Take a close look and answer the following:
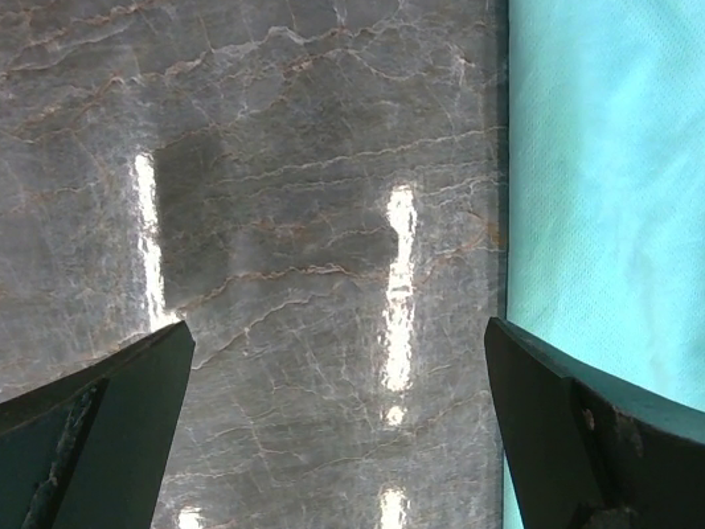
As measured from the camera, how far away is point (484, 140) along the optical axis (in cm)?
19.4

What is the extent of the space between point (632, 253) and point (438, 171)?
3.60 inches

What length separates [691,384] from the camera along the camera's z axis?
23.7 cm

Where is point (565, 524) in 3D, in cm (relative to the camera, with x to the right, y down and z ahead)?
(4.0, 4.9, 9.7)

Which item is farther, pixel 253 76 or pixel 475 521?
pixel 475 521

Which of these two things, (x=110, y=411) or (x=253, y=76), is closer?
(x=110, y=411)

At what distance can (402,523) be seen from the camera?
9.27 inches

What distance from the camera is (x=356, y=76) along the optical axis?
0.179m

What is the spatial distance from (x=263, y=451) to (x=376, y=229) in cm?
10.3

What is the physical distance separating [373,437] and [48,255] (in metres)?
0.145

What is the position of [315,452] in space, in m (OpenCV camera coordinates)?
(-0.016, 0.080, 0.217)

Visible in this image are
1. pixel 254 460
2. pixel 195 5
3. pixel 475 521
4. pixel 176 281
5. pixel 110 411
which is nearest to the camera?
pixel 110 411

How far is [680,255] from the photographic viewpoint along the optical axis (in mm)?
219

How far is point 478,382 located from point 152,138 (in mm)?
160

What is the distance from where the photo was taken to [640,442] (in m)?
0.073

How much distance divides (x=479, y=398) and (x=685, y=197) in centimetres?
11.9

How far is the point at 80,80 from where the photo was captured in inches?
6.47

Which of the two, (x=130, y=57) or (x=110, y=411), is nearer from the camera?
(x=110, y=411)

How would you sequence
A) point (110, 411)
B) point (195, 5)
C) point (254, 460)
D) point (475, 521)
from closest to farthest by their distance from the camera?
point (110, 411)
point (195, 5)
point (254, 460)
point (475, 521)

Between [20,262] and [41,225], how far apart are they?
16 mm

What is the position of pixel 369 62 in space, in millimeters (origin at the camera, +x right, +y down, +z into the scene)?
(6, -69, 179)

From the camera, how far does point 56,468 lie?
8.0cm

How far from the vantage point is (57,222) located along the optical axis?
0.175 metres
